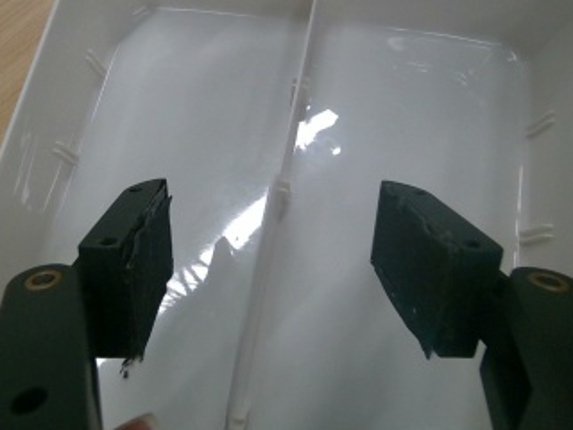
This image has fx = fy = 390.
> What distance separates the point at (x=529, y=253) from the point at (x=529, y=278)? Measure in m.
Approximately 0.071 m.
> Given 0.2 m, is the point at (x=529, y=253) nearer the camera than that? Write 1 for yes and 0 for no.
1
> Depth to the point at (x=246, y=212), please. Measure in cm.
Roughly 14.2 cm from the viewpoint.
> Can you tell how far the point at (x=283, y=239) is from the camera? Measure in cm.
14.0 cm or so.
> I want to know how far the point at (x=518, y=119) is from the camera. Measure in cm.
Close to 15.2 cm.
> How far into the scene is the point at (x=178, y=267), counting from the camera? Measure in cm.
The point at (x=178, y=267) sits about 13.7 cm away.
